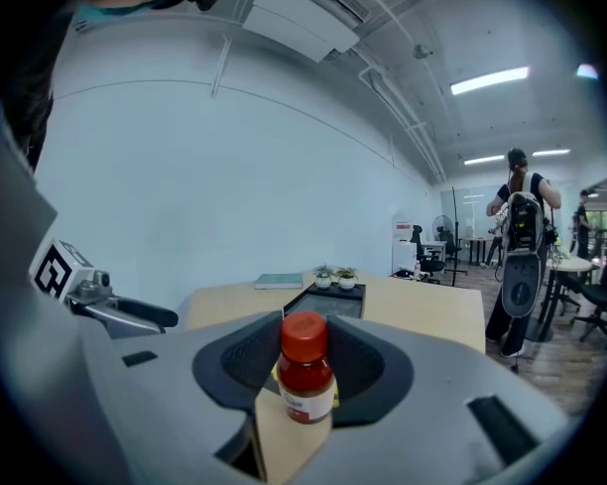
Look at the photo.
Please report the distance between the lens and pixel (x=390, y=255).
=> 2059 mm
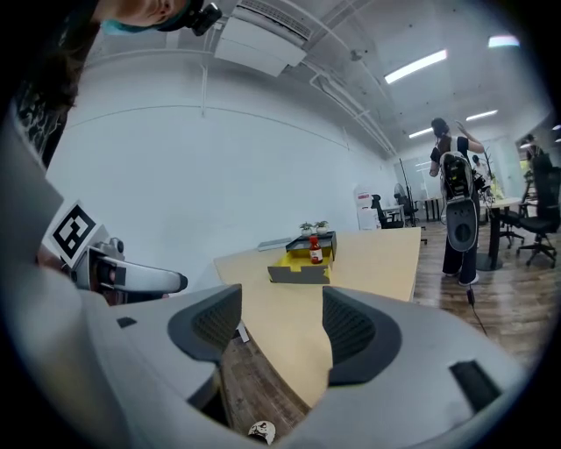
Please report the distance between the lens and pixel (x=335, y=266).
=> 455 mm
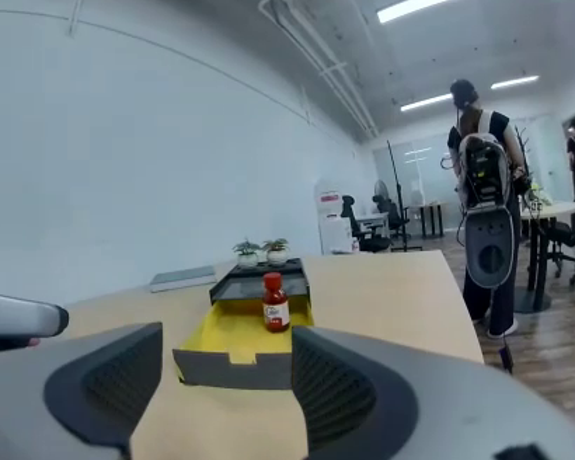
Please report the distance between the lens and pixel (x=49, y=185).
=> 454 mm
